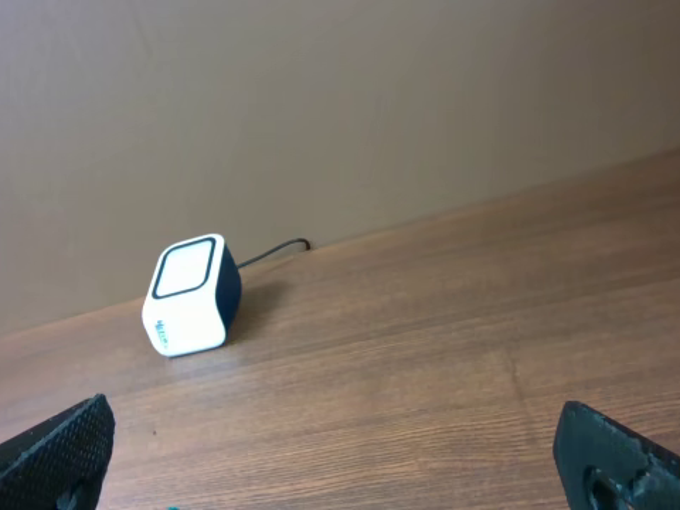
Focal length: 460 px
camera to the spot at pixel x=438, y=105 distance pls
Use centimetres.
about 55.9 cm

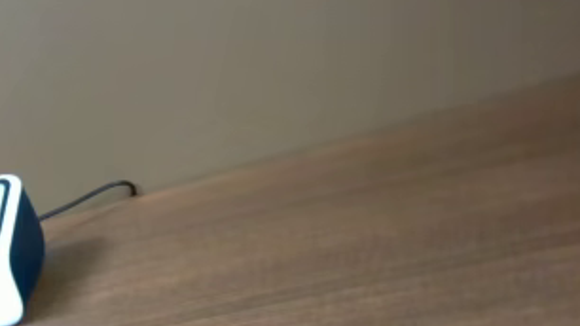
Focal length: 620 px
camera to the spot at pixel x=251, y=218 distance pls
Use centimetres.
about 53.4 cm

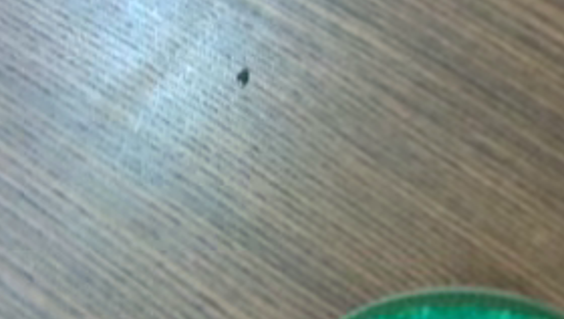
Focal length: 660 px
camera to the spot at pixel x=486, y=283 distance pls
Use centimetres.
about 14.6 cm

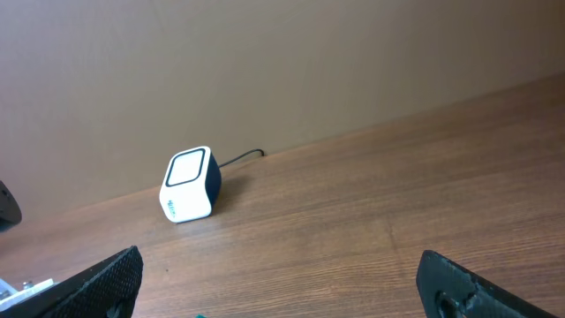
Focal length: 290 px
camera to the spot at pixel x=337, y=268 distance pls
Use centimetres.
about 31.4 cm

